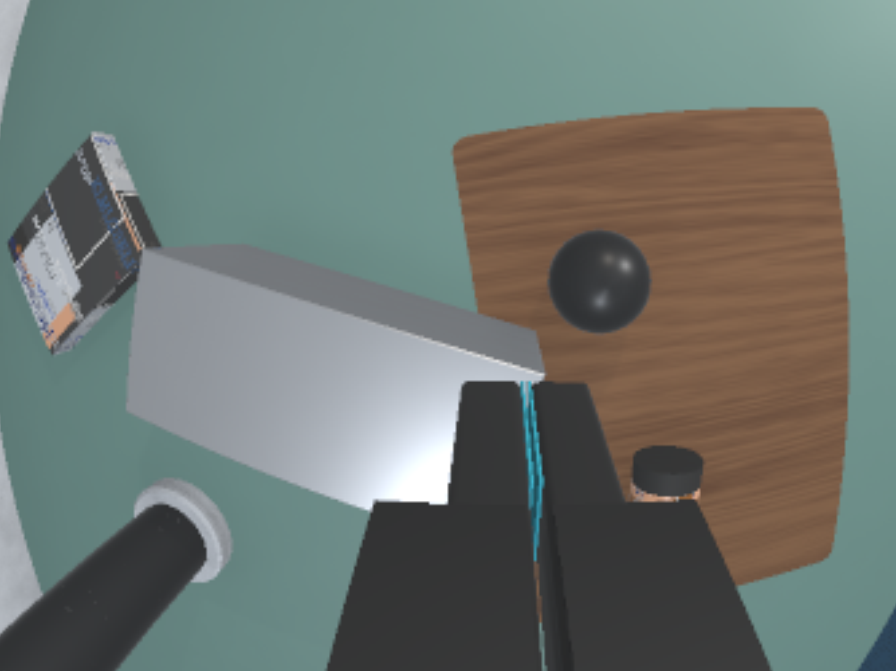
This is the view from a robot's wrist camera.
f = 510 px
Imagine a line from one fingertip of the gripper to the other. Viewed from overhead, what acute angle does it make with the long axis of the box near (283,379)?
16°.
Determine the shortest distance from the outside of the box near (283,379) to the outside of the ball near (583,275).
1.8 centimeters.
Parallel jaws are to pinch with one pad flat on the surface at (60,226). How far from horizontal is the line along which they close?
90°.
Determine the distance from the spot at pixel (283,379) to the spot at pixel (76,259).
24.2 centimeters.
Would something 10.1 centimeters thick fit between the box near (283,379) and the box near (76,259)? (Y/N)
N.
